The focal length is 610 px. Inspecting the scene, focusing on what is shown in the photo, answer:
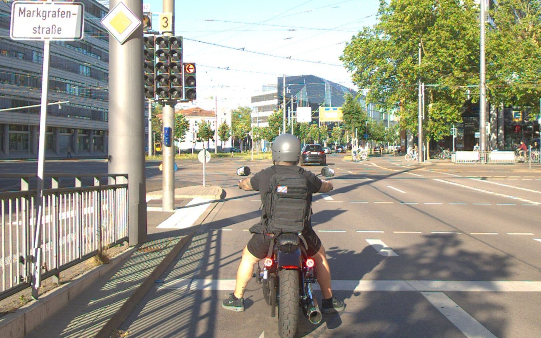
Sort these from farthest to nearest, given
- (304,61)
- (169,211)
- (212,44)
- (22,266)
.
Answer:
(304,61) → (212,44) → (169,211) → (22,266)

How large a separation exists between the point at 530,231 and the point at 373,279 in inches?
213

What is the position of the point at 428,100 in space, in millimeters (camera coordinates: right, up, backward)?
(17199, 7067, -65863)

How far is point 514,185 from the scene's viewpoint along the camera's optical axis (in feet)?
79.0

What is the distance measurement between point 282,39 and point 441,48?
123ft

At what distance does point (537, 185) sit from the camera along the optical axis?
23881 mm

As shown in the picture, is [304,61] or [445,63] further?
[445,63]

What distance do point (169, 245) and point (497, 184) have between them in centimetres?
1887

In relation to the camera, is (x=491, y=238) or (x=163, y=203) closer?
(x=491, y=238)

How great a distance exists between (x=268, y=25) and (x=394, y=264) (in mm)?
15488

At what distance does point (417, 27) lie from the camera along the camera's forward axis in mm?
61052

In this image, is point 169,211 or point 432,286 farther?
point 169,211

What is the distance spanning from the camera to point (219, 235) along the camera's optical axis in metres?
10.5

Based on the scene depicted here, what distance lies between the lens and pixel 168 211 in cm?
1359

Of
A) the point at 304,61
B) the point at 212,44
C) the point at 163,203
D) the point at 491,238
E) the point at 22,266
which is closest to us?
the point at 22,266

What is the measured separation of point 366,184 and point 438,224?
11583 mm

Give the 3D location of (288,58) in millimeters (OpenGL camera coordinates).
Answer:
(893, 5126, -29663)

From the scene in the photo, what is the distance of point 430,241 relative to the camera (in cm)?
980

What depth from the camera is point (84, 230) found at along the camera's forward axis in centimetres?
597

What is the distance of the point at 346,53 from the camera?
64.8 meters

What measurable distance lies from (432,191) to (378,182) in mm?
4216

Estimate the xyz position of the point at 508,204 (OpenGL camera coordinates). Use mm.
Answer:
(6502, -927, -16642)

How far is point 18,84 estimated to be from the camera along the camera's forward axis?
7822cm
